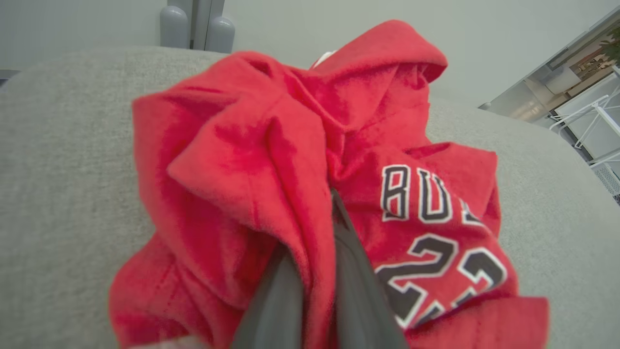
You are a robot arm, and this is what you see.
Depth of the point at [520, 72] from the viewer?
~716 mm

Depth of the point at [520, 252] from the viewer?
~180 mm

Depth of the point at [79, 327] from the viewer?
~68 mm

